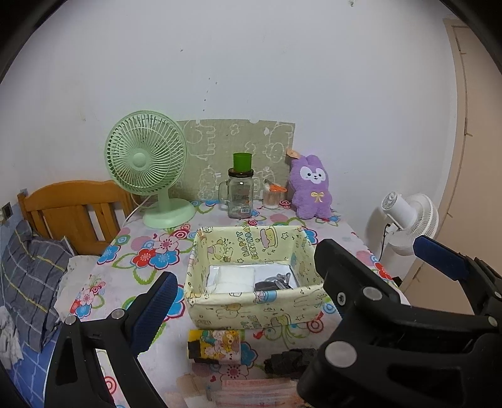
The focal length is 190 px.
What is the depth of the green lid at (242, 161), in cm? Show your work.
Actual size ≈ 5.5 cm
Opposite edges: (242, 152), (242, 172)
Apparent size = 172 - 152 = 20 px
Depth = focal length · actual size / apparent size = 190 · 5.5 / 20 = 52.2 cm
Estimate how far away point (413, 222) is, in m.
0.589
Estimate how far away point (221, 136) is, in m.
0.580
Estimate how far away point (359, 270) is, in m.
0.065
